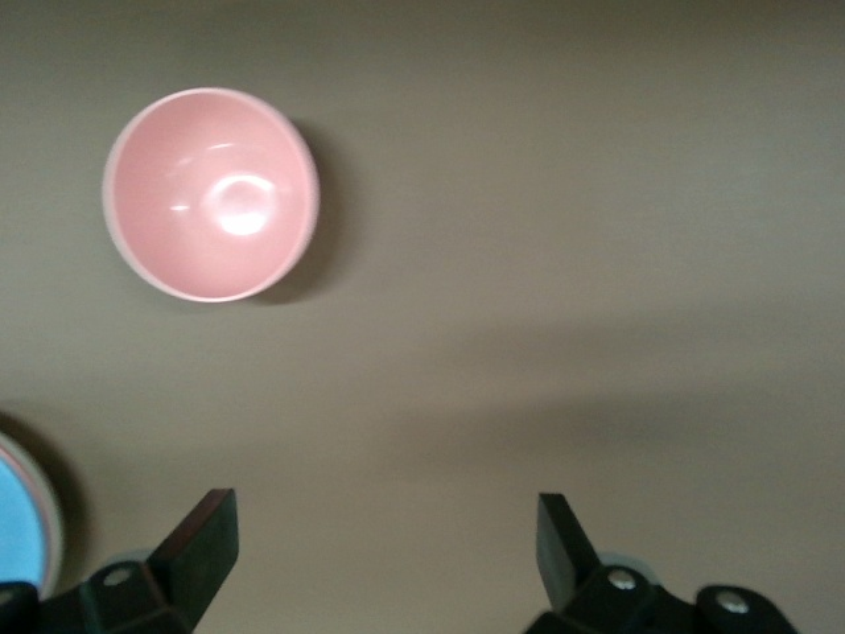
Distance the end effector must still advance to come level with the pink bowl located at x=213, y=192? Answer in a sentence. In the gripper's forward direction, the gap from the tips to the pink bowl located at x=213, y=192 measures 22.5 cm.
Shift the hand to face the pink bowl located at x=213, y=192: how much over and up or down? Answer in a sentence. Aiming the tool tip at the pink bowl located at x=213, y=192 without moving forward requires 14.2 cm to the left and 12.7 cm up.
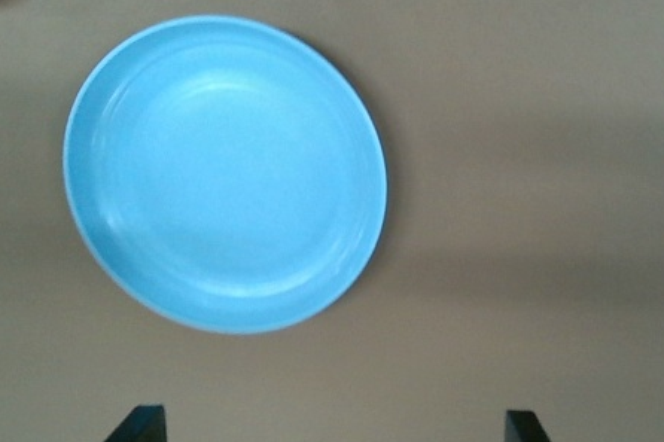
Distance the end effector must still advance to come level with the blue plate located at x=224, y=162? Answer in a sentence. In the gripper's forward direction, the gap from the tips to the blue plate located at x=224, y=162 measures 21.6 cm.
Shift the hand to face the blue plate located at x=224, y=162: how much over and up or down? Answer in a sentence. Aiming the tool tip at the blue plate located at x=224, y=162 without moving forward requires 8.7 cm to the left and 6.8 cm up.
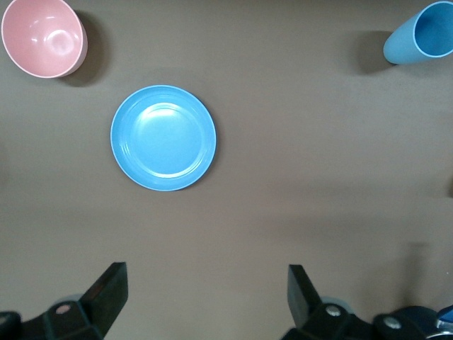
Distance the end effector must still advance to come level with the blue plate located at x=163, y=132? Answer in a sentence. In the gripper's forward direction, the gap from the tips to the blue plate located at x=163, y=132 measures 38.4 cm.
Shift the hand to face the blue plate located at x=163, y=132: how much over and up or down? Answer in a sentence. Aiming the tool tip at the blue plate located at x=163, y=132 without moving forward requires 11.3 cm to the left and 9.1 cm up.
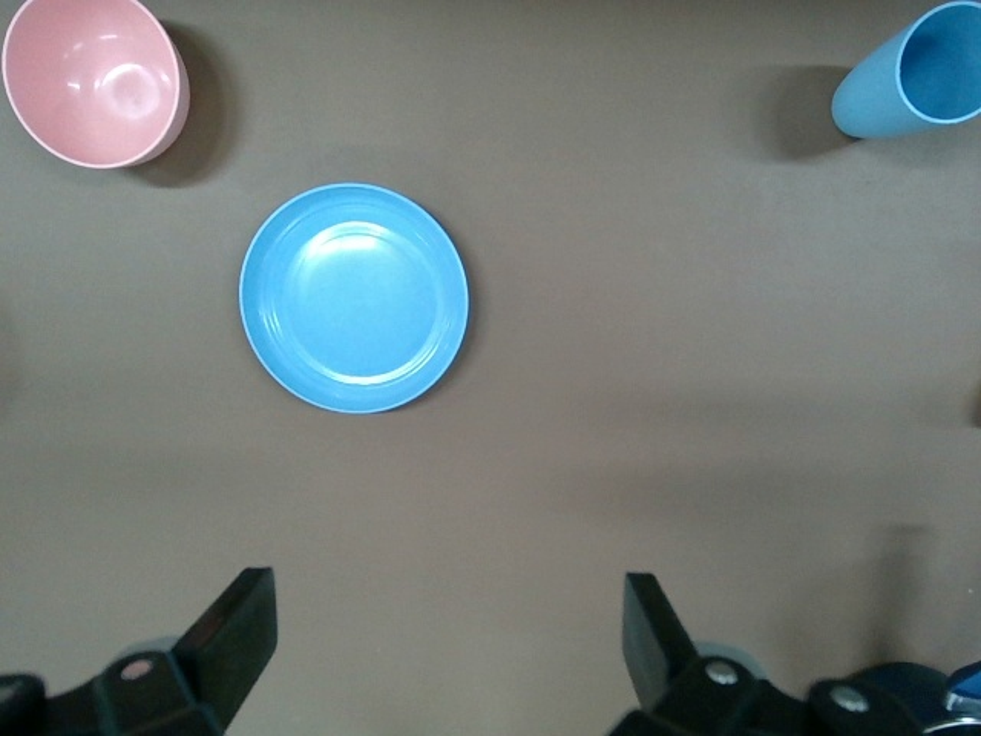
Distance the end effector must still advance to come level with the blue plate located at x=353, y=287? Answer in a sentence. In the gripper's forward direction, the gap from the tips to the blue plate located at x=353, y=287 measures 38.3 cm.
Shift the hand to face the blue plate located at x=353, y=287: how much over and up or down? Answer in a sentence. Aiming the tool tip at the blue plate located at x=353, y=287 without moving forward requires 11.2 cm to the left and 9.1 cm up.
